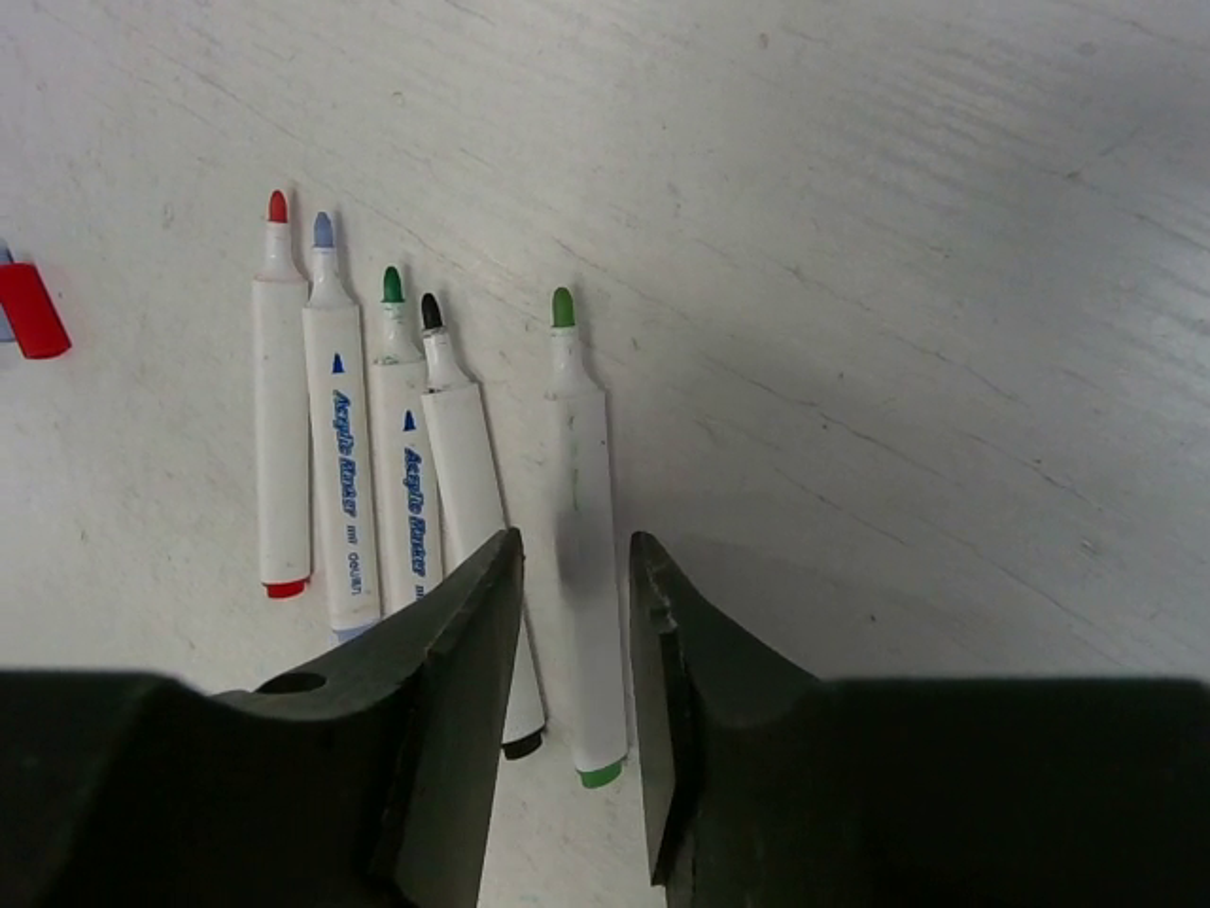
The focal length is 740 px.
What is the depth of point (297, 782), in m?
0.049
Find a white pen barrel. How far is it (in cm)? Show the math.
Position in the image: (329, 330)
Edges: (315, 473), (368, 469)
Apparent span = sqrt((368 - 315)**2 + (473 - 469)**2) = 53 px
Actual span ~ 1.3 cm
Distance = focal length * actual span / apparent span = 740 * 1.3 / 53 = 18.2 cm
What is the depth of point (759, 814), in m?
0.045
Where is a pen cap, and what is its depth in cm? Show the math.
Position in the image: (27, 303)
Edges: (7, 264), (51, 357)
Apparent span = sqrt((51 - 7)**2 + (357 - 264)**2) = 103 px
Actual span ~ 3.2 cm
Distance = focal length * actual span / apparent span = 740 * 3.2 / 103 = 23.0 cm
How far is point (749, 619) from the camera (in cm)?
14.9
